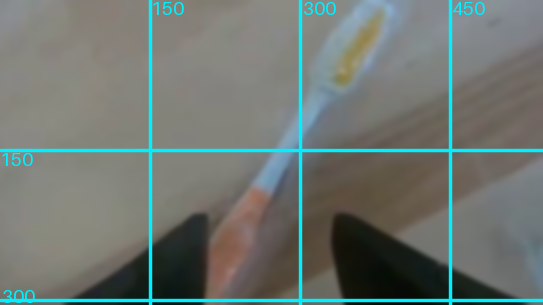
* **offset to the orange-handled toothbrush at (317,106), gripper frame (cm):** 1 right, 3 up, 2 forward
